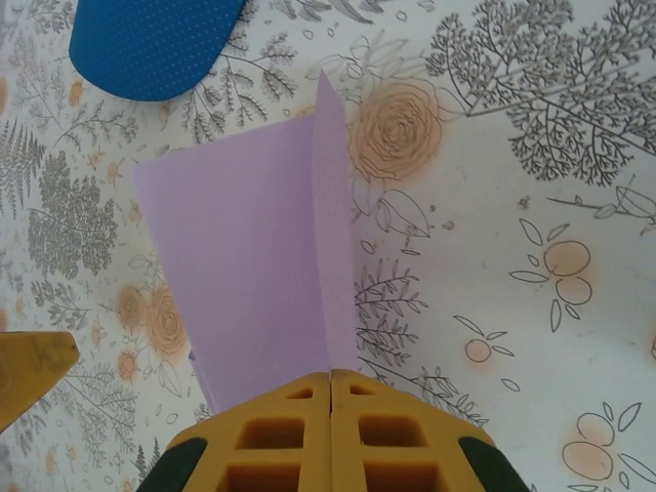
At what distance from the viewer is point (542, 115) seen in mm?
132

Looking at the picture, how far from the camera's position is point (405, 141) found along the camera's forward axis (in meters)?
0.159

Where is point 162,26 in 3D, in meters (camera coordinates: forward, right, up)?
(0.220, -0.092, 0.121)

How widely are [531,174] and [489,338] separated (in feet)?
0.188

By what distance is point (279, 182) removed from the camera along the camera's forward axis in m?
0.120

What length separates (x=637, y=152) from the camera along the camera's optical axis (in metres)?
0.117

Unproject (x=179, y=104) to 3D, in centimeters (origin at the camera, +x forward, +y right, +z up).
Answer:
(24.4, -9.1, 8.6)

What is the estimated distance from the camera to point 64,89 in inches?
13.30

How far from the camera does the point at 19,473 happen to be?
0.364m

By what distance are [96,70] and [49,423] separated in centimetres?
28.5

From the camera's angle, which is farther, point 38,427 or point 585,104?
point 38,427

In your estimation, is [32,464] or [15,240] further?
[15,240]

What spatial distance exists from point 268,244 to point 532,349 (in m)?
0.092

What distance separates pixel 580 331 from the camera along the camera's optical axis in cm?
12.4

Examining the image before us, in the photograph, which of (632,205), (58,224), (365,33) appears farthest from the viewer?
(58,224)

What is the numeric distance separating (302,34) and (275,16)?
0.075 feet

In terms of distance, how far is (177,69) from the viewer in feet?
0.752

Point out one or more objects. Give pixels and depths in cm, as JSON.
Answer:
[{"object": "paper plane", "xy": [247, 256], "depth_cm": 12.1}]
